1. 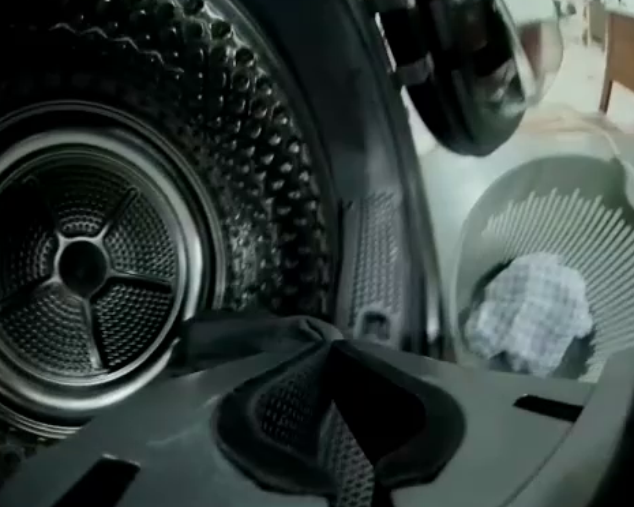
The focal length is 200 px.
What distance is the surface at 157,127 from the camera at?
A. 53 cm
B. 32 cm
B. 32 cm

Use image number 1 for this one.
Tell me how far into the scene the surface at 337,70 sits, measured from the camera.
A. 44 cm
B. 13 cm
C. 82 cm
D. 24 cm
B. 13 cm

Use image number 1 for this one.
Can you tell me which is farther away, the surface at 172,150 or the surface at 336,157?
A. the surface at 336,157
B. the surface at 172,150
B. the surface at 172,150

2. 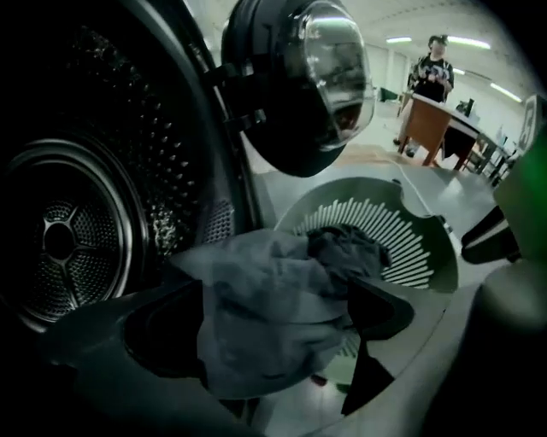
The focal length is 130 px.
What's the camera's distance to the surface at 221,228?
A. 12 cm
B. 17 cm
B. 17 cm

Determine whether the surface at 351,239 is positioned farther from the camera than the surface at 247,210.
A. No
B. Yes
B. Yes

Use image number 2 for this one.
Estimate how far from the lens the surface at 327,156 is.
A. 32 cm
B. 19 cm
A. 32 cm

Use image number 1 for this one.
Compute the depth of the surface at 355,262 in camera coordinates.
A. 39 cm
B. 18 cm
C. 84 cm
B. 18 cm

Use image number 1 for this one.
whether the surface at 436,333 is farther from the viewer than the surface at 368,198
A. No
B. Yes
A. No

